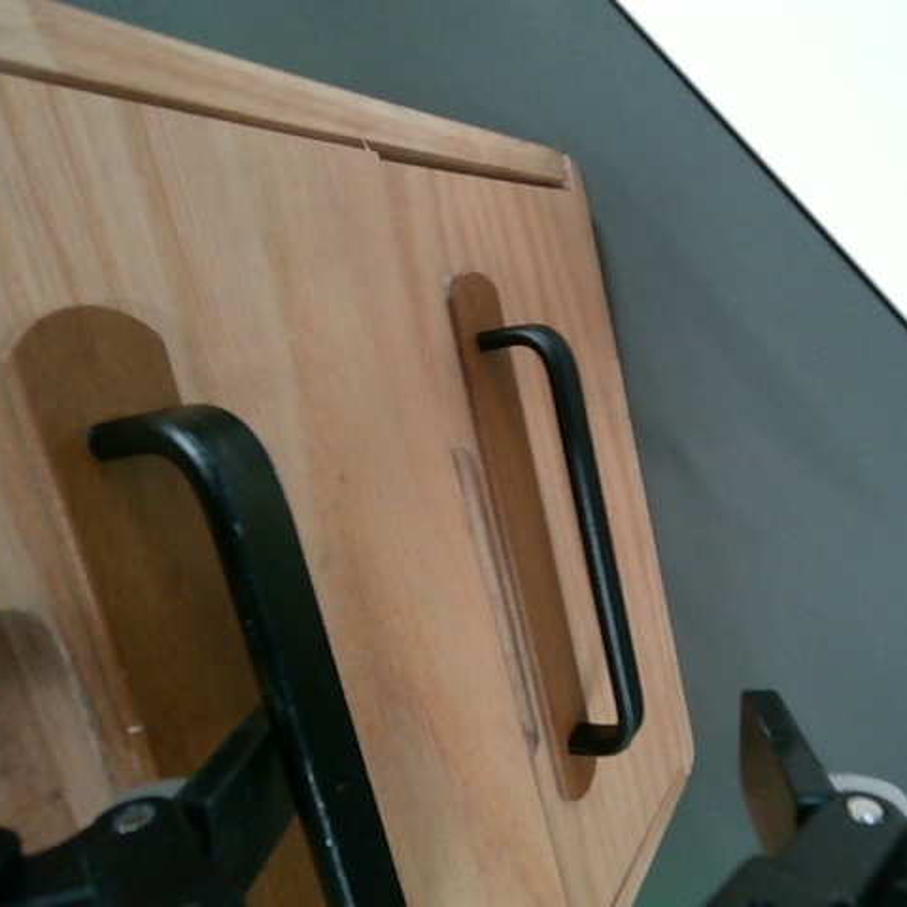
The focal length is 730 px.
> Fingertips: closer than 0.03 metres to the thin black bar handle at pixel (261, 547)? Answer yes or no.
No
